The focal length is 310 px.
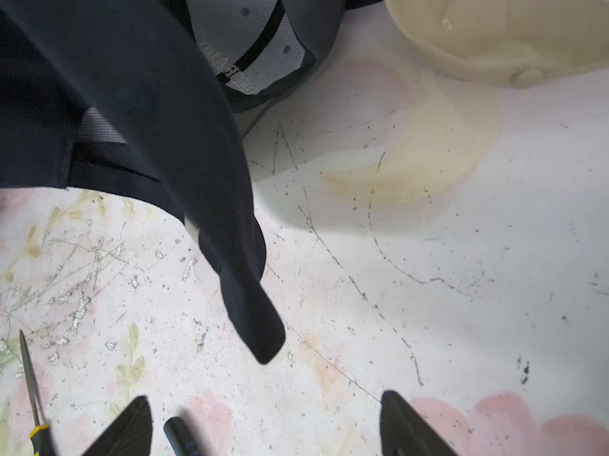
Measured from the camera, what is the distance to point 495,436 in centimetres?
19.7

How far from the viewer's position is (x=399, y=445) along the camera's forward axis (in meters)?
0.09

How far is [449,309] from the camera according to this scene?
0.731 ft

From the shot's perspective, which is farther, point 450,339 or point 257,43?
point 257,43

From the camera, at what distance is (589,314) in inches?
8.08

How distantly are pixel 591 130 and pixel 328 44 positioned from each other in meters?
0.18

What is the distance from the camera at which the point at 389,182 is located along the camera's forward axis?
0.26m

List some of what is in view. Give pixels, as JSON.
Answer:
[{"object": "strap", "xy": [252, 319]}]

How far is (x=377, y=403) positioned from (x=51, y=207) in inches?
17.32

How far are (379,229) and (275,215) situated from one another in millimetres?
89

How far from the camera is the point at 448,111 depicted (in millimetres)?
264

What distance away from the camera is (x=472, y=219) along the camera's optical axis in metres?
0.24

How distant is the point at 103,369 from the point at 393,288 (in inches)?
11.17

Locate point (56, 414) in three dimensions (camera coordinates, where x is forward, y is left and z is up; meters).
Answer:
(0.276, 0.256, -0.180)

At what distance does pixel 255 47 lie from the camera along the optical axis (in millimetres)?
337

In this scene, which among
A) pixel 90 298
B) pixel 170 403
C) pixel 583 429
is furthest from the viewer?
pixel 90 298

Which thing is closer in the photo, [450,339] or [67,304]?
[450,339]

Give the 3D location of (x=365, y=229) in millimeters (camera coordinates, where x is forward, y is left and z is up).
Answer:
(253, -47, -2)
